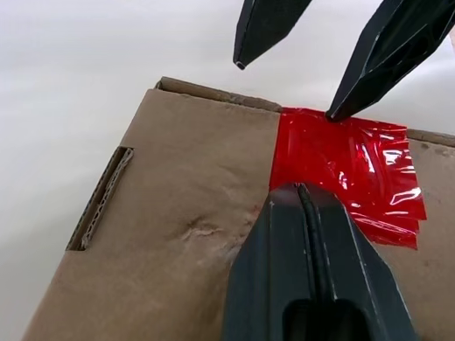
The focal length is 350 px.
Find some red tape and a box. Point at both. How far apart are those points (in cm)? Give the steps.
Red tape: pixel (357, 158), depth ≈ 11.8 cm
Box: pixel (129, 311), depth ≈ 7.8 cm
Offset across the image ≈ 7.2 cm
Depth offset = 11.8 - 7.8 = 4.0 cm
Straight-line distance = sqrt(offset across the image^2 + depth offset^2) = sqrt(7.2^2 + 4.0^2) = 8.2 cm
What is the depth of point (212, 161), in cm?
10.7
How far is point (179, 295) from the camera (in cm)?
8.2
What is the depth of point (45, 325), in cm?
7.4
